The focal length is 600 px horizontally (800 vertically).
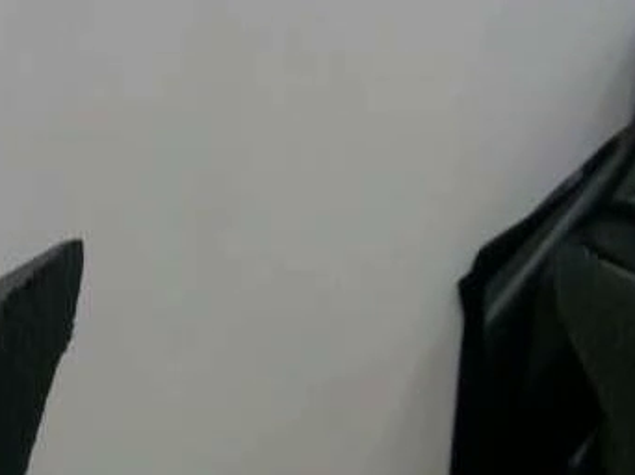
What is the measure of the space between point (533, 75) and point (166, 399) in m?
0.34

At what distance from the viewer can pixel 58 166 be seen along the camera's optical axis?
43.4 cm

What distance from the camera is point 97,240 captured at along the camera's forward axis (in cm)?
44.3

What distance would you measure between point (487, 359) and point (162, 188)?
25.5 cm

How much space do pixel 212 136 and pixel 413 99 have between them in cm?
15.2

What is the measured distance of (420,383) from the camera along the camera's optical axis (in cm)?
48.9

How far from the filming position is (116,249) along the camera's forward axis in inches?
17.53

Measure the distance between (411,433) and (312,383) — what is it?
8.7cm

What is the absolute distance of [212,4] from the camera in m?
0.44

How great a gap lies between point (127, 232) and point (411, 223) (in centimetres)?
21.7

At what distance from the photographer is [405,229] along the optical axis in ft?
1.56

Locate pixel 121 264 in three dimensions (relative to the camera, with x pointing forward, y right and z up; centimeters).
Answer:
(44.7, -14.8, -1.5)

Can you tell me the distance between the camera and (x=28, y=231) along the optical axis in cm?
43.5

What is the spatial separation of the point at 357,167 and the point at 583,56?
18.4cm

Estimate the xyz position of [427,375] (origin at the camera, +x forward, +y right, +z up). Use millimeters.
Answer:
(489, 88, -83)

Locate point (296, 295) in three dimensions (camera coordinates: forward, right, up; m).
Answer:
(0.468, -0.017, -0.034)

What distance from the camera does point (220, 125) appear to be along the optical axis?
0.45 metres

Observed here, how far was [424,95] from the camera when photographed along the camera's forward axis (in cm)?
46.6
